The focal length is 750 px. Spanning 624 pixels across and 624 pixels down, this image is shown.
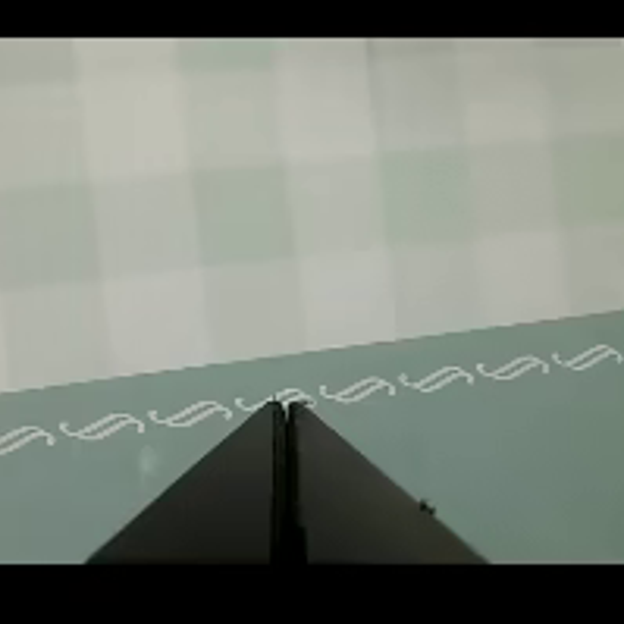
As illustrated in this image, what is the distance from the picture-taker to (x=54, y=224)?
291 mm

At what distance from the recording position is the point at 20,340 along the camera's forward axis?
0.946 feet

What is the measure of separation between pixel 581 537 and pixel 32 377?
23.9 cm

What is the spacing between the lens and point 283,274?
308 mm

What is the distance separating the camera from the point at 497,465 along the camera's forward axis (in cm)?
32.3

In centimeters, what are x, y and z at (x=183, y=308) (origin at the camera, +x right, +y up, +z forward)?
(-5.1, 0.1, 30.0)

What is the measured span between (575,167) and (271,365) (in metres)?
0.16

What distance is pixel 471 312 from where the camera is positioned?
32.2 cm

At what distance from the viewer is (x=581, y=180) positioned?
0.33 m

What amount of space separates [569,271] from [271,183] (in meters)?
0.14

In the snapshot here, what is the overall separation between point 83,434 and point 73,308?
1.94 inches

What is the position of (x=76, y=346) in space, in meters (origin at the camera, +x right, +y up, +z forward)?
(-0.092, -0.013, 0.292)

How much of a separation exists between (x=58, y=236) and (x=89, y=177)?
26mm

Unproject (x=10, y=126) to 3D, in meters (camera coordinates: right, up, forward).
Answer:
(-0.116, 0.072, 0.289)

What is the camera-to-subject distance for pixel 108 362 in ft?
0.97

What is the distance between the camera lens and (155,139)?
11.76 inches

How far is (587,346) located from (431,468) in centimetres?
8.8

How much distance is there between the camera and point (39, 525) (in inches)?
11.37
